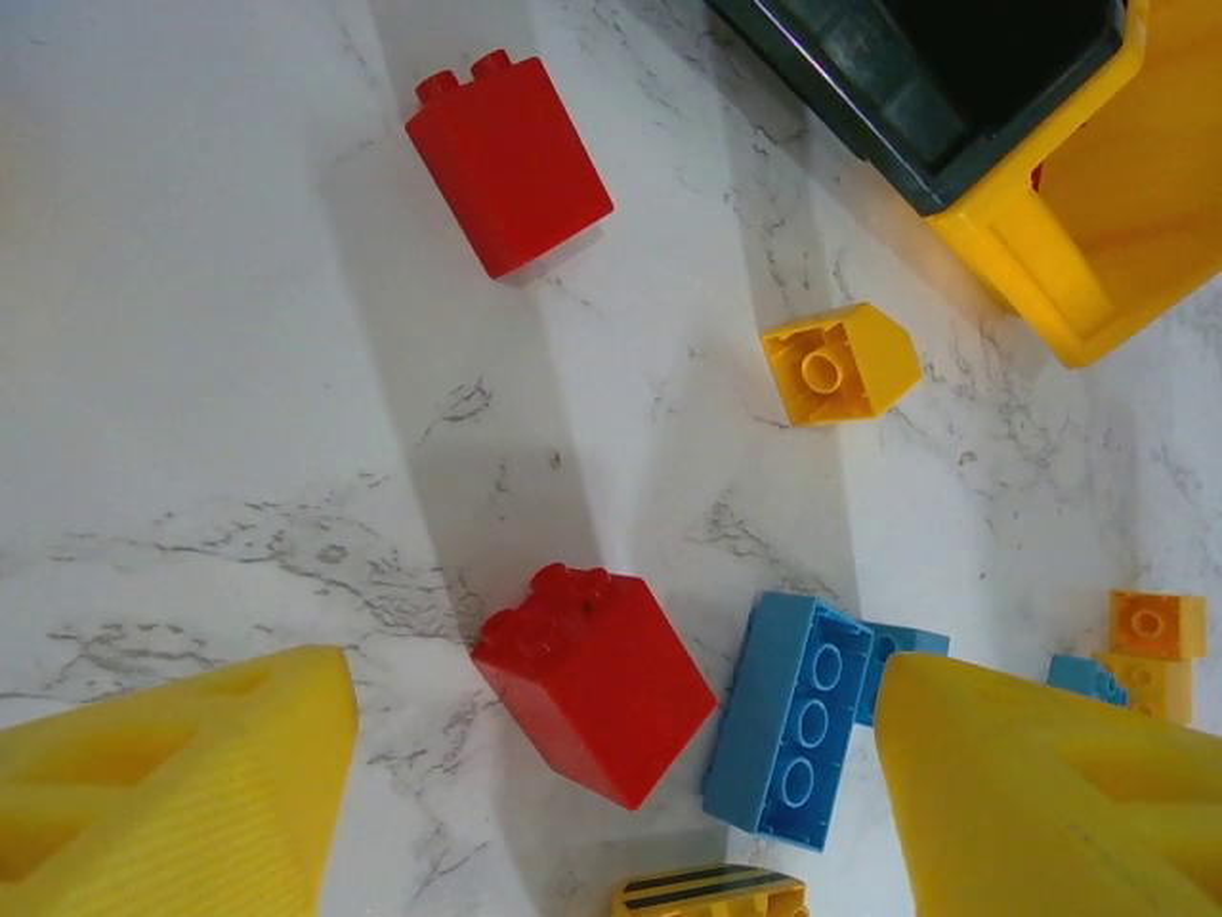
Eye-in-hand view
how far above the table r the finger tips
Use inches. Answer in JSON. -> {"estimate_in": 3}
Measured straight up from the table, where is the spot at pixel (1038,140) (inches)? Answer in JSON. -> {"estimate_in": 2}
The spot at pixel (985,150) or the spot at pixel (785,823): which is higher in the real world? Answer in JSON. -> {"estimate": "spot at pixel (985,150)"}
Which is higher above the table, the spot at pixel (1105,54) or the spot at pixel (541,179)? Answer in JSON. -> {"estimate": "spot at pixel (1105,54)"}
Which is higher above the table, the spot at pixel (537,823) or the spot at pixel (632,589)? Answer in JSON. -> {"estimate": "spot at pixel (632,589)"}
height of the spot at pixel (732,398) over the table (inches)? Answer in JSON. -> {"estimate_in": 0}
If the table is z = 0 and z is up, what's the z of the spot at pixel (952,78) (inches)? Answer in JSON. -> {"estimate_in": 2}
